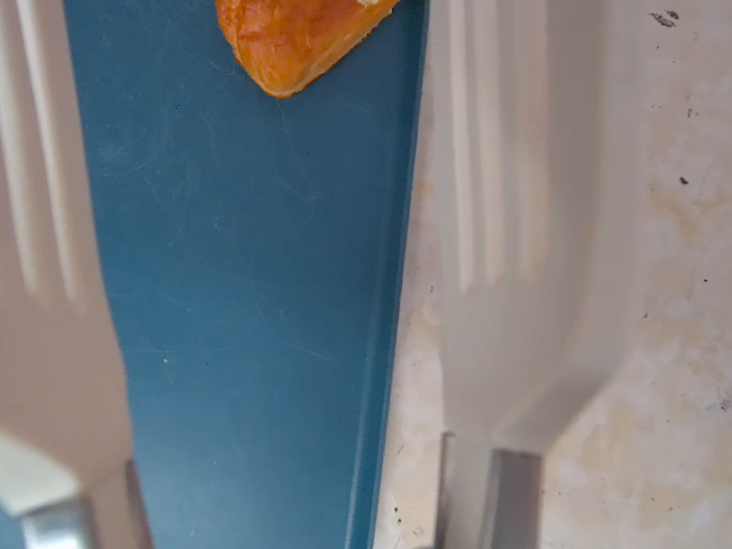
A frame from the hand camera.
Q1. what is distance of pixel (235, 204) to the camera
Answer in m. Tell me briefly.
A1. The depth of pixel (235, 204) is 0.214 m.

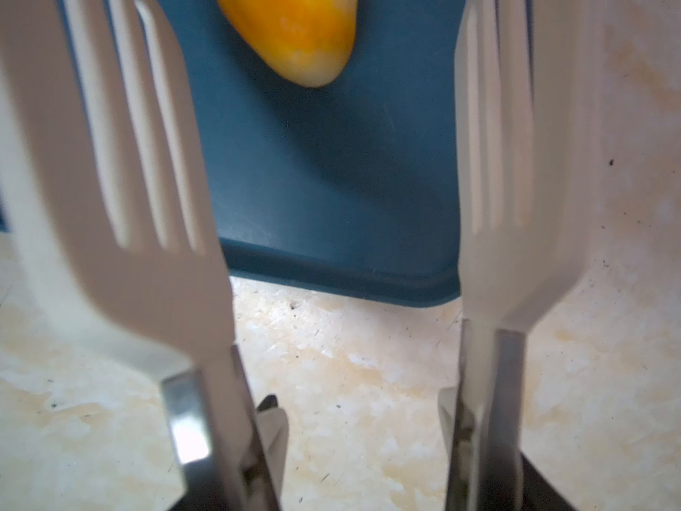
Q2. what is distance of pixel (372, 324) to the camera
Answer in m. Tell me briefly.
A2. The depth of pixel (372, 324) is 0.151 m.

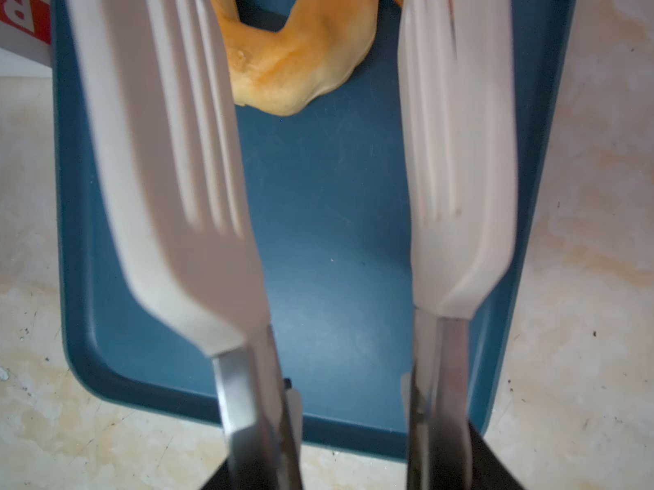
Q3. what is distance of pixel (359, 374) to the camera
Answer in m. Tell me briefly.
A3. The depth of pixel (359, 374) is 0.170 m.

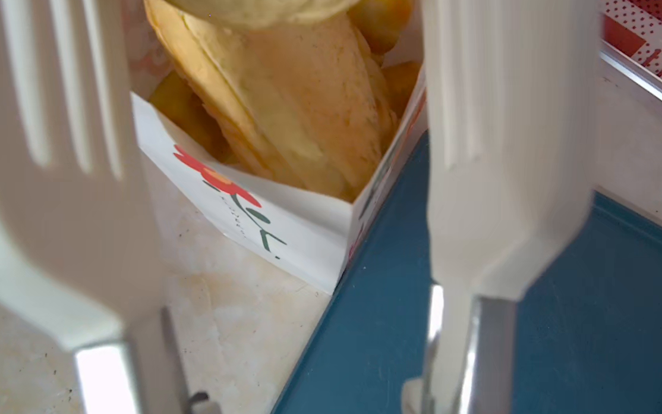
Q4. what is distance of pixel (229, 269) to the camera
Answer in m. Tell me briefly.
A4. The depth of pixel (229, 269) is 0.348 m.

